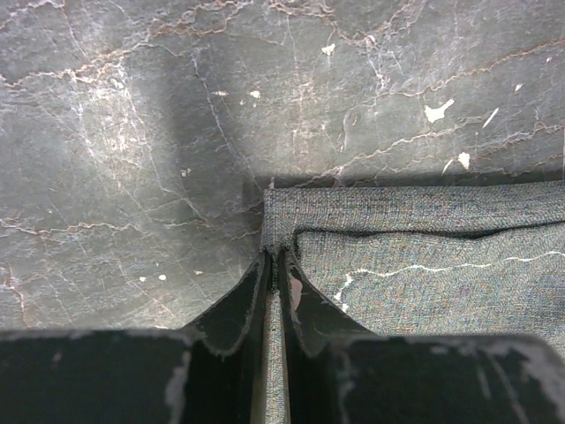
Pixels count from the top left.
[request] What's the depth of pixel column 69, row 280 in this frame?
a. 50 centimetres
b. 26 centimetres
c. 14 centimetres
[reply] c
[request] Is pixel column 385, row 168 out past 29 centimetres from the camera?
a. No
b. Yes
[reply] a
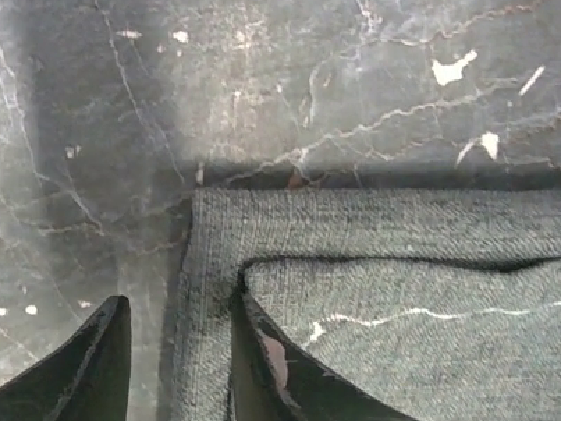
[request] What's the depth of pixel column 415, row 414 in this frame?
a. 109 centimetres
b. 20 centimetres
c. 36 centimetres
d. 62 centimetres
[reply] b
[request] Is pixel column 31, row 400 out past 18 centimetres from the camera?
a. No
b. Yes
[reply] a
